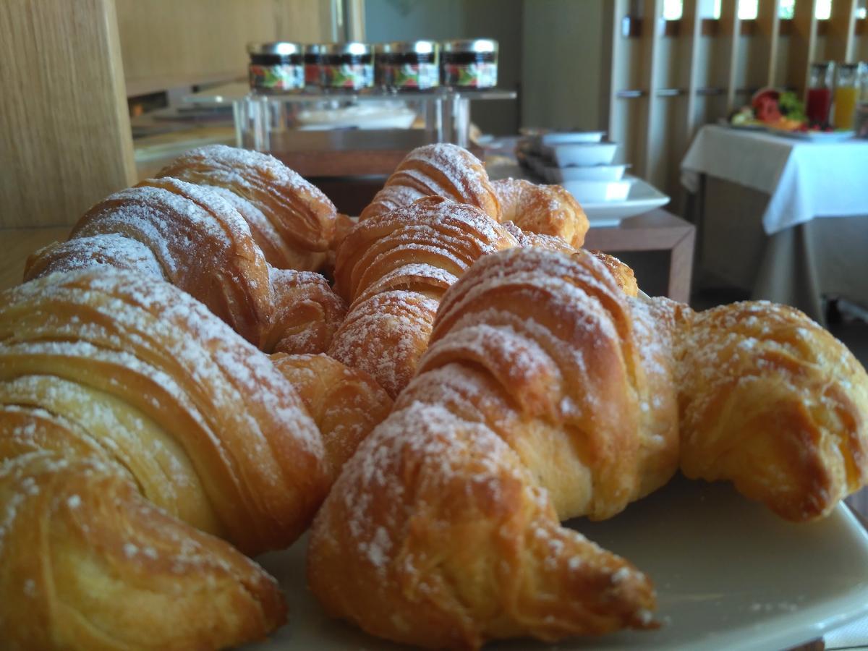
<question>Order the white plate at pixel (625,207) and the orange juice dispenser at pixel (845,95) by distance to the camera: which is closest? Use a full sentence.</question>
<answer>In the comparison between the white plate at pixel (625,207) and the orange juice dispenser at pixel (845,95), the closer to the camera is the white plate.</answer>
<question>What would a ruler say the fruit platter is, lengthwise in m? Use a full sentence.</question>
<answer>At its longest, the fruit platter measures roughly 0.38m.</answer>
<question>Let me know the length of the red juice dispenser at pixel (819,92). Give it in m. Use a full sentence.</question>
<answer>The actual length of the red juice dispenser at pixel (819,92) is close to 0.19m.</answer>
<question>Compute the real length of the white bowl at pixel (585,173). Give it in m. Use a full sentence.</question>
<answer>From one end to the other, the white bowl at pixel (585,173) is roughly 0.14m.</answer>
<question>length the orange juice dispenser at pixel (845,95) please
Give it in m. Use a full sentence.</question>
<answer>Taking its longest dimension, the orange juice dispenser at pixel (845,95) measures about 0.19m.</answer>
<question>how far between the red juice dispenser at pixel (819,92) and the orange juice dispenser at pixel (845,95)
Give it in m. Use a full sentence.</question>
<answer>The distance of the red juice dispenser at pixel (819,92) from the orange juice dispenser at pixel (845,95) is about 0.11m.</answer>
